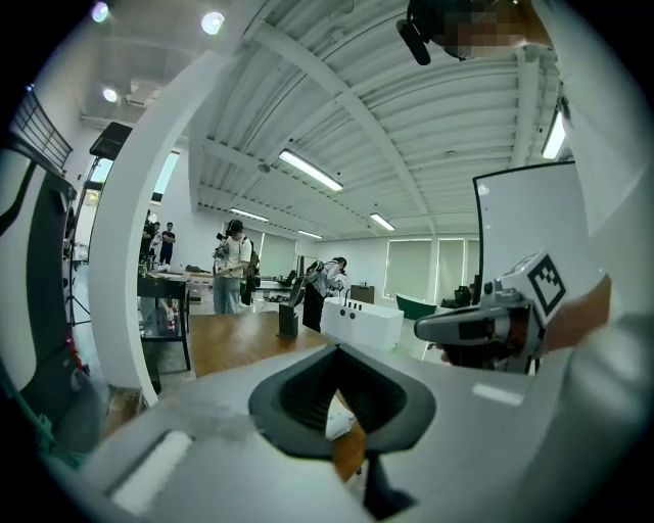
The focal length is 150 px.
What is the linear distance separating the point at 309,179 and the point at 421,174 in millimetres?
1988

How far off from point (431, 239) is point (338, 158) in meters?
3.410

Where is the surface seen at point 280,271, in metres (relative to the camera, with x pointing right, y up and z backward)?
(-1.650, -0.192, -4.988)

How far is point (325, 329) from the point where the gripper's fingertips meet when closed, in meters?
2.737

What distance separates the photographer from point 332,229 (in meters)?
4.984

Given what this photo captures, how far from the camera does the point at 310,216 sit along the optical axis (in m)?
4.546

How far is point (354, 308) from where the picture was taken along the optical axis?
2.291 metres

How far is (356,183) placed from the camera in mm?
2667

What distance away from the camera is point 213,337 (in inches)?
20.68

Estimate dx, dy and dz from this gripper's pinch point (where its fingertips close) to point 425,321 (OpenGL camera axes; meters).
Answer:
(0.100, -0.010, -0.044)

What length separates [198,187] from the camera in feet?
9.621

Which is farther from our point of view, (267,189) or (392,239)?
(392,239)

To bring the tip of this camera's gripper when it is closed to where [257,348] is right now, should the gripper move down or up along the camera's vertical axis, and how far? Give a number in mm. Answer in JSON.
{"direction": "down", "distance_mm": 275}

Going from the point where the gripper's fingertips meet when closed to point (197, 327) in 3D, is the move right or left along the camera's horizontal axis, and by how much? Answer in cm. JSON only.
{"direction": "left", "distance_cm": 63.4}

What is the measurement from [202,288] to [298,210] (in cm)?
389.1

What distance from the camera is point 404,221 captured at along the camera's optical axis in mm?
3813

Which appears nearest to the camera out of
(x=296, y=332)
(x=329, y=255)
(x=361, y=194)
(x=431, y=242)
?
(x=296, y=332)

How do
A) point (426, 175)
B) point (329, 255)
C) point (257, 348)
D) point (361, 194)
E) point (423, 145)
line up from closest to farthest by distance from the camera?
point (257, 348) → point (423, 145) → point (426, 175) → point (361, 194) → point (329, 255)

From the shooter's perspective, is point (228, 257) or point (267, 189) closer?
point (228, 257)

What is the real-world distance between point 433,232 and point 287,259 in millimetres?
4555

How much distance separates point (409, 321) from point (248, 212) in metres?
5.476

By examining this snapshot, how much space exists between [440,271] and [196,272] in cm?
592.5

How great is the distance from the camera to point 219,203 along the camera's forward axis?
393.3 cm

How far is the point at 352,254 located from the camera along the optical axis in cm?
532.8

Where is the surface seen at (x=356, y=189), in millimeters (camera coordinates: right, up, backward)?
(514, 1517, -2878)

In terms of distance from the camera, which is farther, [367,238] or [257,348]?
[367,238]

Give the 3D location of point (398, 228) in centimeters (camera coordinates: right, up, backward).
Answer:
(201.8, 111.1, -433.5)
